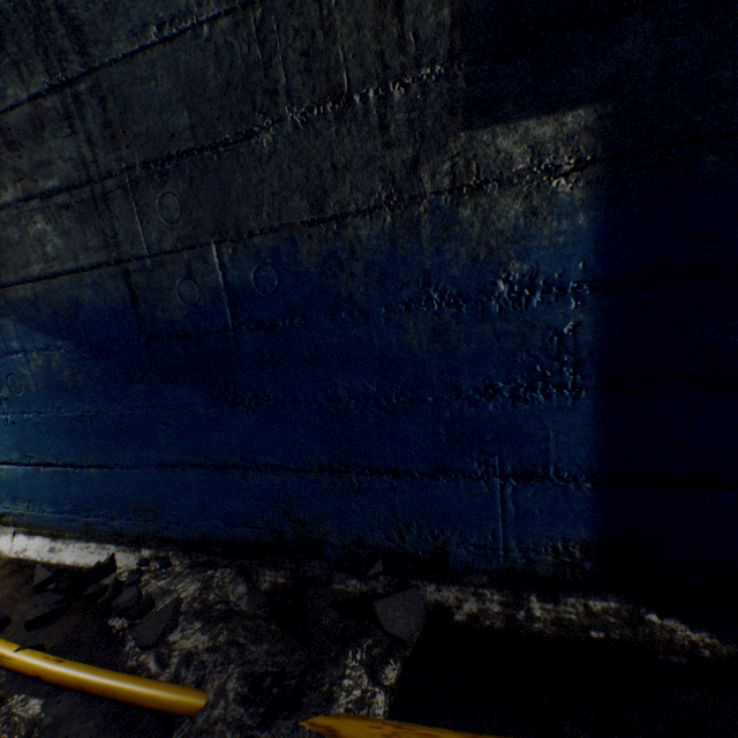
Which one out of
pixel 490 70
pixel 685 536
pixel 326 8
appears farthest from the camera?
pixel 685 536

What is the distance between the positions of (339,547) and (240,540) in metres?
0.53

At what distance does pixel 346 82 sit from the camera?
1.16 m

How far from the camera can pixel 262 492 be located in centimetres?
169

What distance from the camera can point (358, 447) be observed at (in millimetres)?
1485

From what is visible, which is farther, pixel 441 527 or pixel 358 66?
pixel 441 527

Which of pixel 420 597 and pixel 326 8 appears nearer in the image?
pixel 326 8

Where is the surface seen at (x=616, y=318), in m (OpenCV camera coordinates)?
(0.75, -0.15, 1.11)

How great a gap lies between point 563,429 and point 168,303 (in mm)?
1614

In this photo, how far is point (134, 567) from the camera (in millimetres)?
1978

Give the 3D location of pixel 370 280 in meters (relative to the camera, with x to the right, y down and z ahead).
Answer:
(0.01, -0.31, 1.30)

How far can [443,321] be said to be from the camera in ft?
4.14

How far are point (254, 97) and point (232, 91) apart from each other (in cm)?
9

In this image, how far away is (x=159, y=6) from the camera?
1.23m

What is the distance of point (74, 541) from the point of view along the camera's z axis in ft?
7.14

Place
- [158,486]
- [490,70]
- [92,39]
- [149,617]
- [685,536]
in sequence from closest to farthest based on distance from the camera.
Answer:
[490,70] → [685,536] → [92,39] → [149,617] → [158,486]

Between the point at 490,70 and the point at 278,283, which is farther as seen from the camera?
the point at 278,283

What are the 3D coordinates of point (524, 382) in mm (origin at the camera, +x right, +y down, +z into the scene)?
(520, 44, 1236)

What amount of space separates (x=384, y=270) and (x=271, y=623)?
5.02 ft

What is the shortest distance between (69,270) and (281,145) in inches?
46.8

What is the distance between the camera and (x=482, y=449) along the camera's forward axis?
134cm

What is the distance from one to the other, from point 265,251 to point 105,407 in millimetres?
1217

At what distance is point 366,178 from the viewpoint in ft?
3.99
